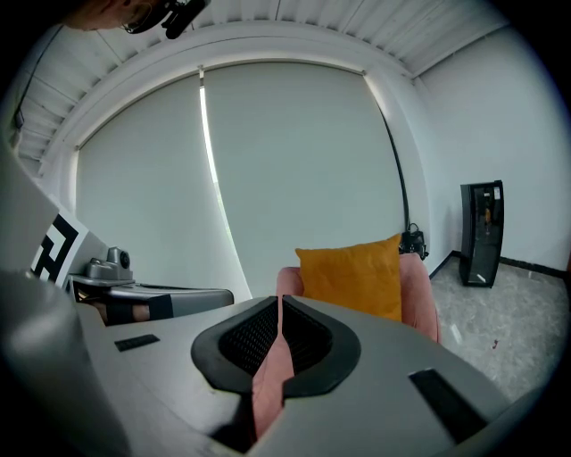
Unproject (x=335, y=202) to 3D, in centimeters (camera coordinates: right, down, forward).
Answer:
(39.5, -20.7, 98.2)

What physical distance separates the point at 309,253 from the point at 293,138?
2.722 ft

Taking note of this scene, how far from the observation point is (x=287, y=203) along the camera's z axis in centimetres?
89.8

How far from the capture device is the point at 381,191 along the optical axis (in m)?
1.084

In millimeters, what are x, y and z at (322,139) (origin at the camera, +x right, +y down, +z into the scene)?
(296, -695, 912)

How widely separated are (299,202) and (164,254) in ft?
3.451

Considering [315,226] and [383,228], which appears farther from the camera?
[383,228]

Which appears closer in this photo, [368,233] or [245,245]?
[245,245]

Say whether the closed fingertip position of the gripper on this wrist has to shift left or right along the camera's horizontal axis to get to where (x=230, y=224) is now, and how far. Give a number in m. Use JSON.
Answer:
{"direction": "left", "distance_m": 0.335}

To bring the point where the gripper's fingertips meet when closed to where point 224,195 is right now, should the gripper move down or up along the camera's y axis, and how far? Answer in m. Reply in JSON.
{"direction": "up", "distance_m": 0.271}

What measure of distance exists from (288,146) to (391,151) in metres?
1.149

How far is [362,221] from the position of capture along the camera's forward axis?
1059mm

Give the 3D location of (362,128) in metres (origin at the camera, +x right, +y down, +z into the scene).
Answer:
(0.734, -0.941, 0.985)

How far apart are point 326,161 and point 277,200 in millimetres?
492

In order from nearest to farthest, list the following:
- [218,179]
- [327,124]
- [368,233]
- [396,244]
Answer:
[396,244] < [218,179] < [327,124] < [368,233]

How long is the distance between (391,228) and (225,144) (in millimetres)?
1624

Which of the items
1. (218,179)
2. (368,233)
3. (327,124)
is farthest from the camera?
(368,233)

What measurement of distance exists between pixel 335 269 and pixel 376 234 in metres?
0.995

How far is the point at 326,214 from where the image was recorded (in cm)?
97.4

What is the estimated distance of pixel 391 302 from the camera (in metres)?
0.303

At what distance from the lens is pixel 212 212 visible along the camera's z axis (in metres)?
0.835

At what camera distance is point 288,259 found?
93.7 cm

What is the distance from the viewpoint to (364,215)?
105.8 cm

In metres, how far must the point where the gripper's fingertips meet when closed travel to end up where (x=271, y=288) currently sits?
0.910

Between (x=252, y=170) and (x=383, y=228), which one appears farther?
(x=383, y=228)

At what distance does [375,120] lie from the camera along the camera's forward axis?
1.011 m

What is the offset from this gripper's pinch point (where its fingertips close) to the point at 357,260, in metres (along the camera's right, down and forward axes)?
(0.231, 0.042, 0.273)
